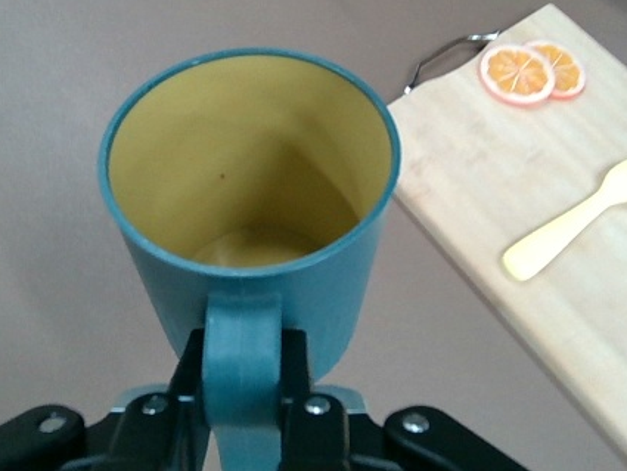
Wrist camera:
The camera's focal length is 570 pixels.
Q: Can you confirm whether the cup seen at [251, 163] is wider than 100 mm?
A: No
Q: i need to know: does the cup seen at [251, 163] go farther from the camera or closer to the camera when it's moved to the small handle seen at [530, 256]?
A: Farther
Q: Which horizontal direction in the frame leads the cup seen at [251, 163] to the small handle seen at [530, 256]?
A: Right
Q: Image-space vertical direction of the small handle seen at [530, 256] relative to the cup seen at [251, 163]: up or down?
A: Down
